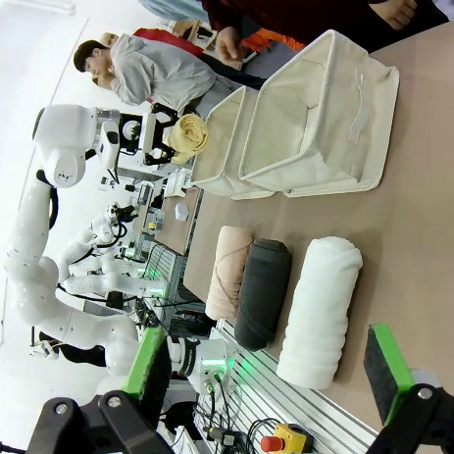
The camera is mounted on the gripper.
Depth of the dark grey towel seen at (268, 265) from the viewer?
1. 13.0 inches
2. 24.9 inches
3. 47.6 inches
2
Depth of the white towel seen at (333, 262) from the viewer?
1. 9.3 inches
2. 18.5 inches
2
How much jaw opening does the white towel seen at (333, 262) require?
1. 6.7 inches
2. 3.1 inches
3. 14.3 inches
2
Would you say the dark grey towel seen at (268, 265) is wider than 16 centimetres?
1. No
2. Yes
1
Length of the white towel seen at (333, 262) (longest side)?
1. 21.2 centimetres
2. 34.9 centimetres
1
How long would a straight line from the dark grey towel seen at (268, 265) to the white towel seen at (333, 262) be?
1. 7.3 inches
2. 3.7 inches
1
